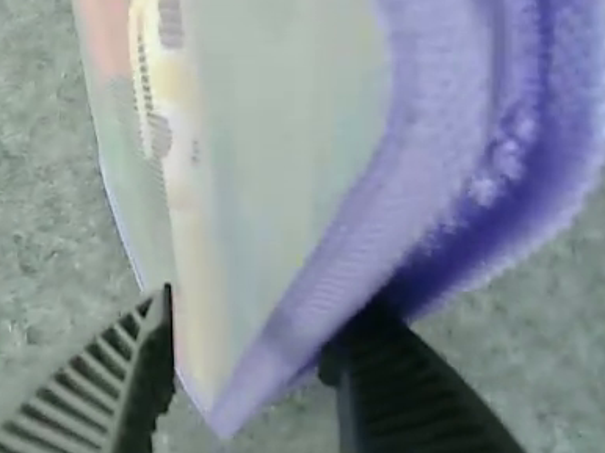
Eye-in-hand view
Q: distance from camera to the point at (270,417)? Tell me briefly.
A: Maybe 26 cm.
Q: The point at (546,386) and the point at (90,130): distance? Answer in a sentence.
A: They're about 20 cm apart.
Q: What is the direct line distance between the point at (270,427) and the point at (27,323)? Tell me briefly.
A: Approximately 10 cm.
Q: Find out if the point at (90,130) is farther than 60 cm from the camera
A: nope
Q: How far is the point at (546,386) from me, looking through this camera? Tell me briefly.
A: Roughly 26 cm from the viewpoint.
